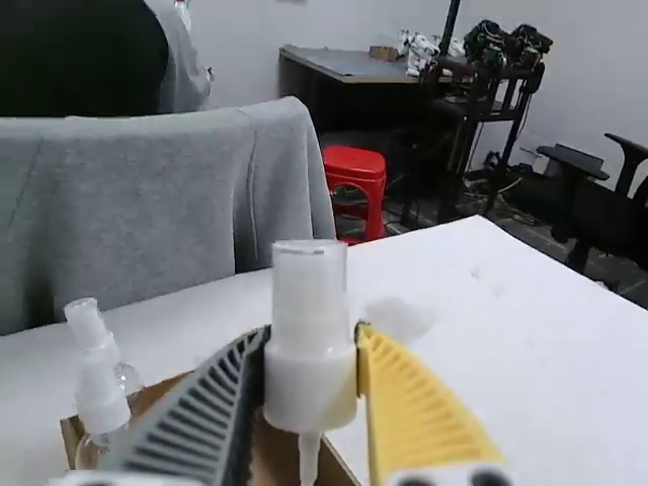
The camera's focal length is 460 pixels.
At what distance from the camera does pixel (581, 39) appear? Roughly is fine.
It's 209 cm away.
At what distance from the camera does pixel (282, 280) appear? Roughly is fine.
It's 11 cm away.
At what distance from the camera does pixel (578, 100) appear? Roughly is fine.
It's 218 cm away.
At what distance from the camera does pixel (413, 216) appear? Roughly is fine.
It's 225 cm away.
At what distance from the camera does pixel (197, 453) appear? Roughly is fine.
It's 8 cm away.
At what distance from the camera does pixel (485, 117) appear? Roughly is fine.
It's 188 cm away.
